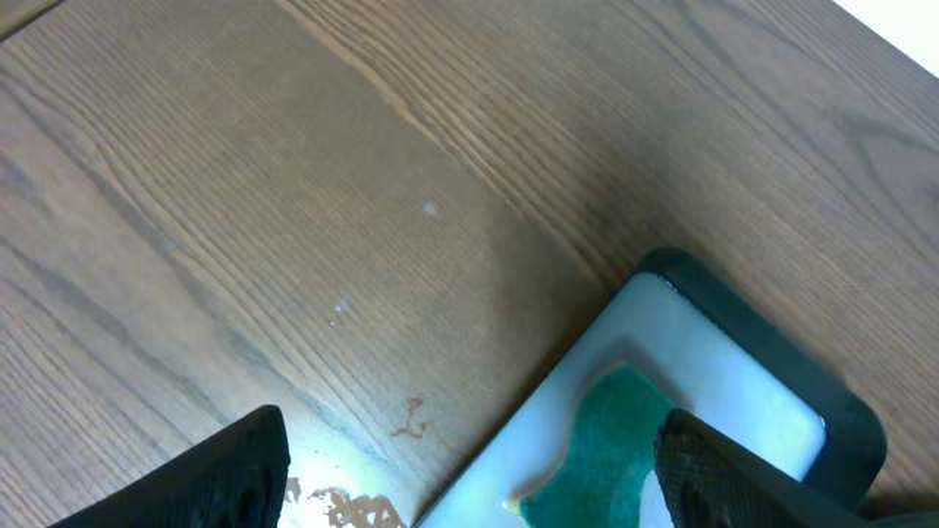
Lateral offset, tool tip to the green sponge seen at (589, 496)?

Just about 7 cm right.

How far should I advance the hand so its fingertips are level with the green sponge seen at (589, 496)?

The green sponge seen at (589, 496): 12 cm.

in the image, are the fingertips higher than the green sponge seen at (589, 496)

Yes.

